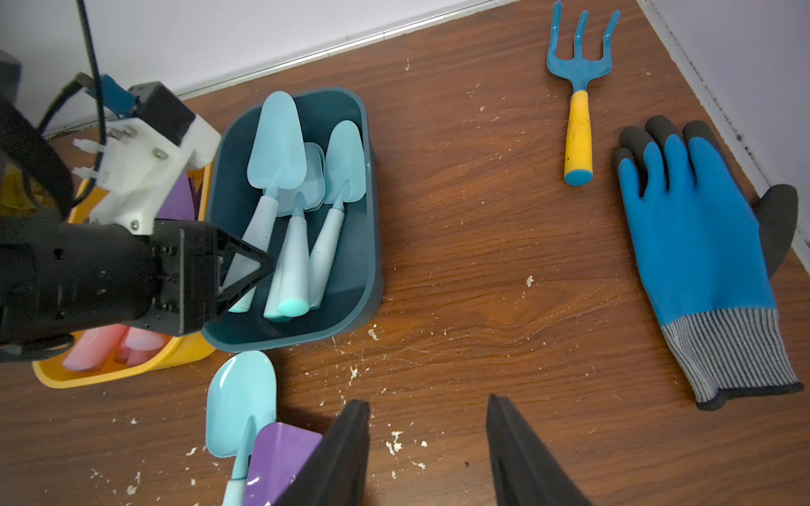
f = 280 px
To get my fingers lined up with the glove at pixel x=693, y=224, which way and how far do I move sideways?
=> 24.6 centimetres right.
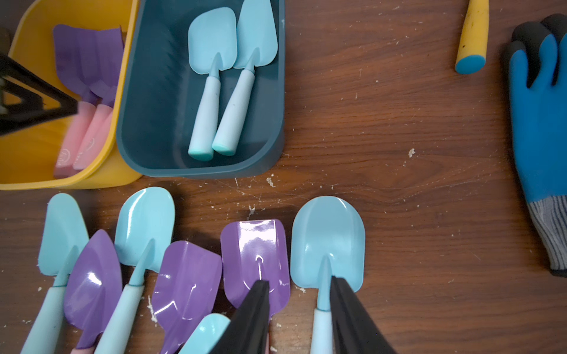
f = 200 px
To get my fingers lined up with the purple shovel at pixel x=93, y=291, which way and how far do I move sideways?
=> 23.0 centimetres left.
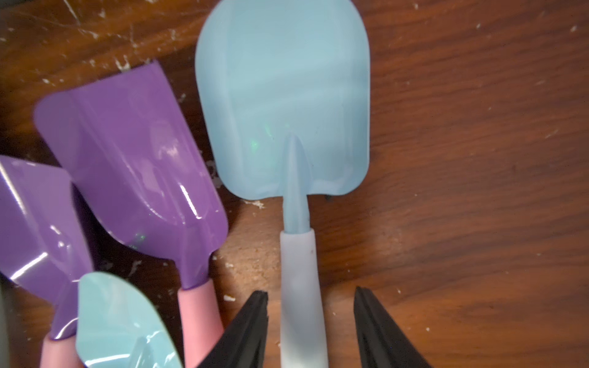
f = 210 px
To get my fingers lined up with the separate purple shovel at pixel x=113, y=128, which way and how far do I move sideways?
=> 9.1 centimetres left.
